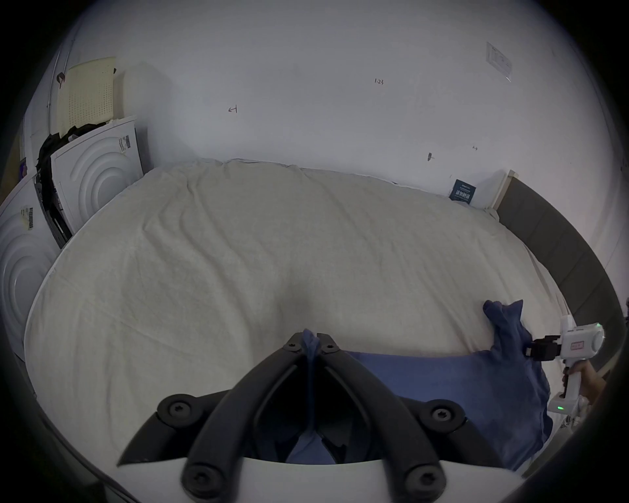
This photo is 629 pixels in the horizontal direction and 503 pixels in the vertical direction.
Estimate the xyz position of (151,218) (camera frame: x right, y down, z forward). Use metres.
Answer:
(-0.425, -0.088, 0.358)

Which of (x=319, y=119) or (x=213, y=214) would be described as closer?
(x=213, y=214)

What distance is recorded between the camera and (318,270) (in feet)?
1.04

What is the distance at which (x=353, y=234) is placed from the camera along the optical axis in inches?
16.18

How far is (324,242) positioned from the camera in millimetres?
374

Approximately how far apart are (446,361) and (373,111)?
35.22 inches

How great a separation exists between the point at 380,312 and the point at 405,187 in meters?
0.72

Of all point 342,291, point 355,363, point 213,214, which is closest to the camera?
point 355,363

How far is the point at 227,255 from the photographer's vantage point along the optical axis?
309 mm

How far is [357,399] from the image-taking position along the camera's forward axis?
52mm

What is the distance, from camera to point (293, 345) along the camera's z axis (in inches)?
3.67

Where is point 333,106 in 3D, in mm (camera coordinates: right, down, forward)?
(83, -628, 642)

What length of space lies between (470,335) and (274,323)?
344 millimetres

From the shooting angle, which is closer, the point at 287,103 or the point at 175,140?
the point at 287,103

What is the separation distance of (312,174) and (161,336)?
689 mm

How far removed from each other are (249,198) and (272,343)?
39.1 centimetres

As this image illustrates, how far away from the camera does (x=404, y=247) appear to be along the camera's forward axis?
1.315ft

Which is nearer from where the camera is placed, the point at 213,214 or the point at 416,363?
the point at 416,363

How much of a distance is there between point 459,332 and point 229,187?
682 millimetres

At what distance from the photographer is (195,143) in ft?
2.46

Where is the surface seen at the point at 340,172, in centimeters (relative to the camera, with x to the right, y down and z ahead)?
(11.4, -34.8, 76.3)

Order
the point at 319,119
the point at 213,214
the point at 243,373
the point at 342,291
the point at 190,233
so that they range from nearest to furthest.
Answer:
the point at 243,373
the point at 342,291
the point at 190,233
the point at 213,214
the point at 319,119

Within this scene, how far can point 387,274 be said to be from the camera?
33.1cm
